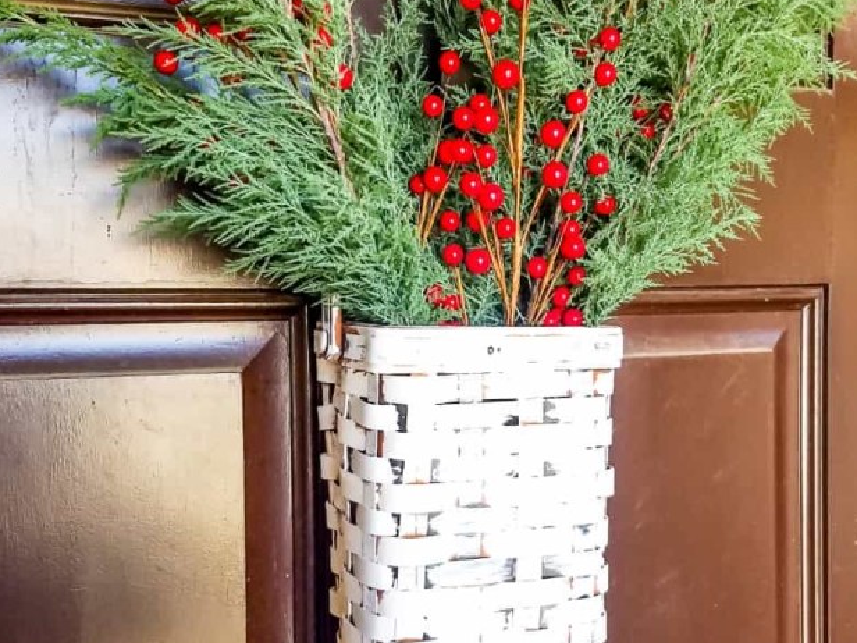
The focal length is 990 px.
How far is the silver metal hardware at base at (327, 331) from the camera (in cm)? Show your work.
Endpoints: (329, 301), (329, 361)
Real size ≈ 3.0 cm
Size in the image = 361 - 301 = 60 px
Distance = focal length × real size / size in the image = 990 × 3.0 / 60 = 49.5 cm
